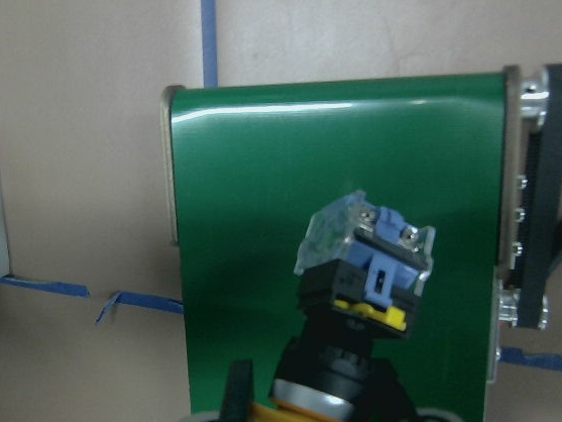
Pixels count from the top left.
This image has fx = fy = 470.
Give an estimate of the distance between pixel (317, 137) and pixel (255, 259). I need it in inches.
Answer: roughly 2.6 inches
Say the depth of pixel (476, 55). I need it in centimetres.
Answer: I'd estimate 24.8 centimetres.
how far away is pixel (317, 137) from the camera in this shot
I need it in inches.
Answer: The depth is 8.3 inches.
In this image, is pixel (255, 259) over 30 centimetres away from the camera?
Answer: No.
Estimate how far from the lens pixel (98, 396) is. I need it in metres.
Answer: Roughly 0.378 metres.
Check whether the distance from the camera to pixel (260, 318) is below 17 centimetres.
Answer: No.
